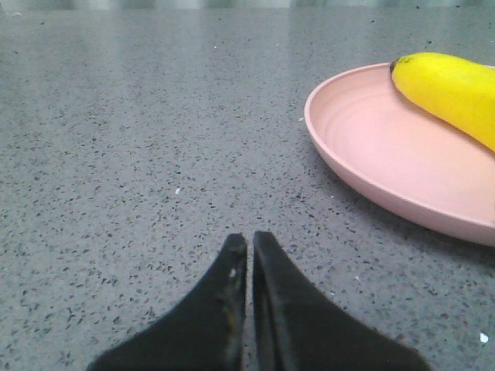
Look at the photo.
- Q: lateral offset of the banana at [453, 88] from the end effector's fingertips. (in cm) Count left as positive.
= -13.2
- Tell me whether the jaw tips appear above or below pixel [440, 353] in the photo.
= above
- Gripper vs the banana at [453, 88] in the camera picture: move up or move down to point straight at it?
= up
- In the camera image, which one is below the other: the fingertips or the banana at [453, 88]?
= the fingertips
